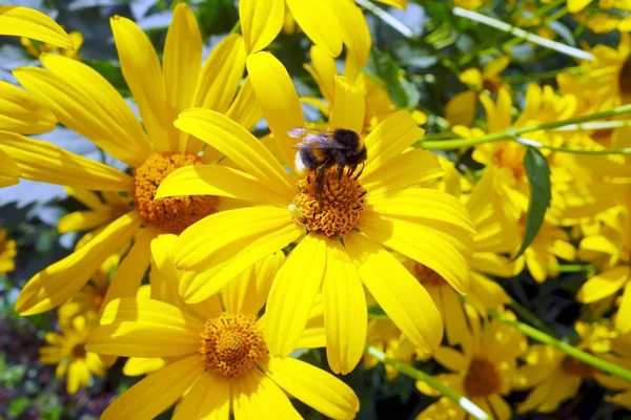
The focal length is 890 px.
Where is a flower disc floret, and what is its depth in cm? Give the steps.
Pixel: (168, 206)
Edge pixels: (144, 162), (190, 224)
Span in pixels = √((190 - 144)² + (224 - 162)²) = 77 px
True span ≈ 1.8 cm
Distance from the camera = focal length × true span / span in pixels = 890 × 1.8 / 77 = 20.8 cm
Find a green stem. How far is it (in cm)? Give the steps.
Pixel: (523, 34)
Edge pixels: (453, 8), (593, 59)
Span in pixels = √((593 - 453)² + (59 - 8)²) = 149 px
True span ≈ 4.8 cm
Distance from the camera = focal length × true span / span in pixels = 890 × 4.8 / 149 = 28.7 cm
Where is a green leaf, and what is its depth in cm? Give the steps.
Pixel: (535, 194)
Edge pixels: (516, 258), (538, 150)
Span in pixels = √((538 - 516)² + (258 - 150)²) = 110 px
True span ≈ 2.7 cm
Distance from the camera = focal length × true span / span in pixels = 890 × 2.7 / 110 = 21.8 cm
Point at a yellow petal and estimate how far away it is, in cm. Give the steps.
Pixel: (87, 106)
Edge pixels: (22, 67), (148, 154)
Span in pixels = √((148 - 22)² + (154 - 67)²) = 153 px
True span ≈ 3.5 cm
Distance from the camera = focal length × true span / span in pixels = 890 × 3.5 / 153 = 20.4 cm
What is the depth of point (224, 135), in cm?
18.9
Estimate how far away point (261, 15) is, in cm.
19.0
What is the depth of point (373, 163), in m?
0.21
